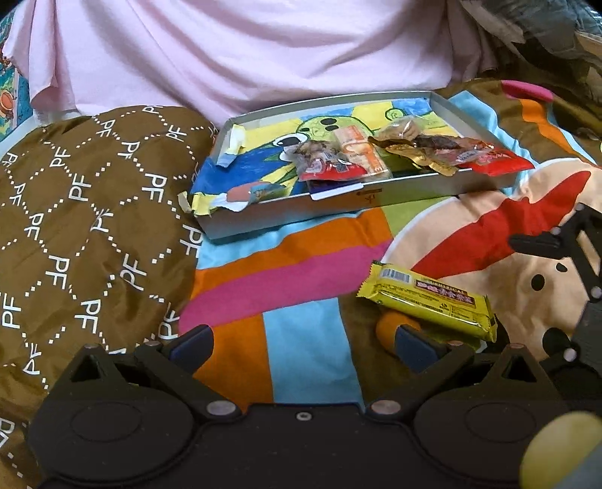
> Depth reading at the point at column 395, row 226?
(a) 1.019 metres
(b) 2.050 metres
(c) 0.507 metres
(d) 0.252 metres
d
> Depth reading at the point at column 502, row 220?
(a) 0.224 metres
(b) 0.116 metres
a
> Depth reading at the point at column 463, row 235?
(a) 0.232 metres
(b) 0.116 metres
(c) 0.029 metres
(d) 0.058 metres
a
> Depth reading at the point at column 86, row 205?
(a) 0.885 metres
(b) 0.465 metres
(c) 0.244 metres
c
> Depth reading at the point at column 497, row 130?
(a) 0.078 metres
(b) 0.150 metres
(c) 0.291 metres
c
